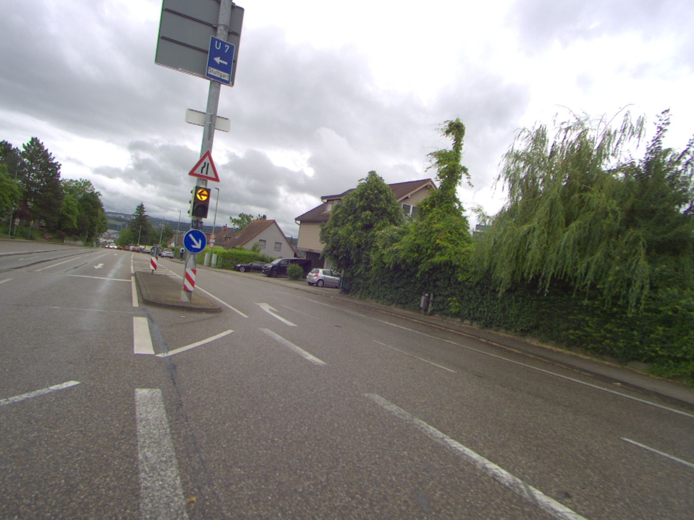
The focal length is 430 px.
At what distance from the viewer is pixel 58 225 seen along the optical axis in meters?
67.4

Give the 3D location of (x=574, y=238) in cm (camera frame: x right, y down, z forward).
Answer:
(641, -57, 1249)

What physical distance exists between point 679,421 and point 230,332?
788cm

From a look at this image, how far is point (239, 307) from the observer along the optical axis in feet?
43.2

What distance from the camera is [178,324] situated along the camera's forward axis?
8.41 m

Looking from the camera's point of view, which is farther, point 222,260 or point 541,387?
point 222,260

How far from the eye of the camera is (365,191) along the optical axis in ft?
90.0

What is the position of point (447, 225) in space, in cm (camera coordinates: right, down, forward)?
(450, -150, 1959)

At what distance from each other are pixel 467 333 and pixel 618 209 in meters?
6.28

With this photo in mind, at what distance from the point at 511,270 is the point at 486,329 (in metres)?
4.58

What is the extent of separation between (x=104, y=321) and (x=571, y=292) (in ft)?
44.6

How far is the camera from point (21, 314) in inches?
282

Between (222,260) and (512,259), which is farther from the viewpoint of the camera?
(222,260)

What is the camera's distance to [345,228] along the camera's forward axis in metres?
26.0

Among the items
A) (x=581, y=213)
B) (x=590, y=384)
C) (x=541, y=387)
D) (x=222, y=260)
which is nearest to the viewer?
(x=541, y=387)

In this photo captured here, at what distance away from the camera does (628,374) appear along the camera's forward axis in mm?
11209

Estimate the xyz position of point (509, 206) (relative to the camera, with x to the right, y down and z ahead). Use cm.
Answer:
(532, -168, 1439)

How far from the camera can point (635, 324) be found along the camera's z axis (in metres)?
12.3

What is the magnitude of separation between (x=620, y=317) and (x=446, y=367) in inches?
273

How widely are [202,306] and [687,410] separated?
10.5m

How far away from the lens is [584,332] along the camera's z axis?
45.5ft

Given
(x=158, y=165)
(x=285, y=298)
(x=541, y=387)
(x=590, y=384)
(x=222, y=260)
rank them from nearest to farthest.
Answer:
1. (x=541, y=387)
2. (x=590, y=384)
3. (x=158, y=165)
4. (x=285, y=298)
5. (x=222, y=260)

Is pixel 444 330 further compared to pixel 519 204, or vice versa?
pixel 444 330
